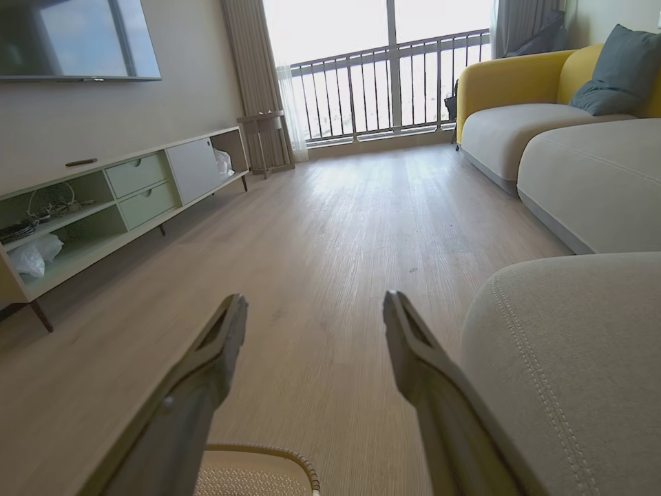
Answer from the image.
Please tell me the depth of the surface at (58,311) as seen from the camera.
4.3 ft
How far does the surface at (252,247) lie from the point of view of this shot?
5.3 ft
Tell me by how much the surface at (338,47) is farther from the camera than the surface at (16,375).
7.3 ft
Quick one: depth of the surface at (275,337)?
3.2 ft
How far back from the lens is the surface at (107,402)?
2.7 ft
Guess how far the surface at (127,258) is from the lens.
5.7 ft
What distance is there between the surface at (275,337) and the surface at (107,402)?
1.5 ft
